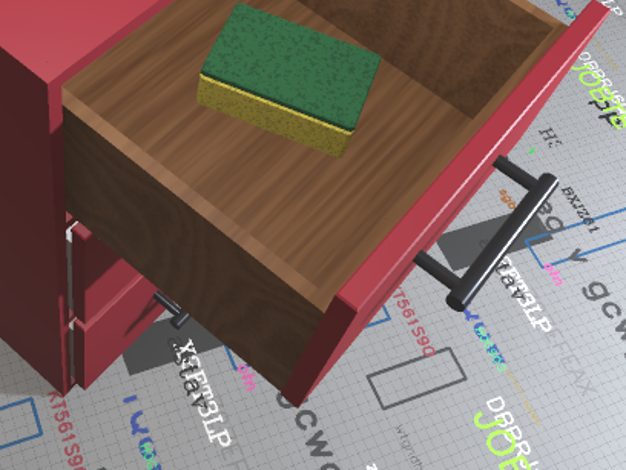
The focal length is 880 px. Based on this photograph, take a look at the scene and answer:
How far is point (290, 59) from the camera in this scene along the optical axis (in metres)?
0.554

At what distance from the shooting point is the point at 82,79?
55.5 cm

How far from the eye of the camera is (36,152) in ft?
1.449

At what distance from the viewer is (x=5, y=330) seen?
0.721 metres

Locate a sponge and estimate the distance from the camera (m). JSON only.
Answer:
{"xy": [287, 79], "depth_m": 0.546}

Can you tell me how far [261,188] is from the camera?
21.37 inches

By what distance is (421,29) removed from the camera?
1.908 feet

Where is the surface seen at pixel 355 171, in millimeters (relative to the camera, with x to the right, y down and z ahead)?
(27, -41, 565)

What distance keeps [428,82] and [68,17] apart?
28.2 centimetres

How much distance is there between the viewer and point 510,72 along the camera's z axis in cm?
56.3

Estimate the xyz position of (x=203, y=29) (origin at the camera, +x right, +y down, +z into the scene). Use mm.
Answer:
(-76, -142, 598)

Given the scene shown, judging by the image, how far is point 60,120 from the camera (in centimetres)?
41.6
